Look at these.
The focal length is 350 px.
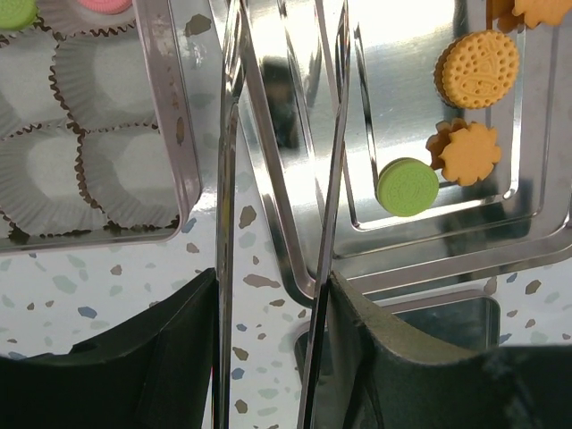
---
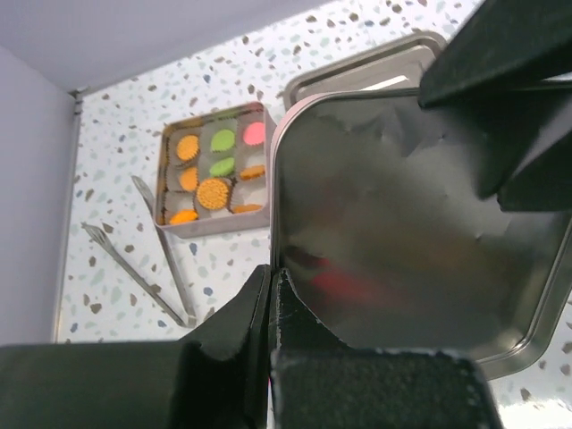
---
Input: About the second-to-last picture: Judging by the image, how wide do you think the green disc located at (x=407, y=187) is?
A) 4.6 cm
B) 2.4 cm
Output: A
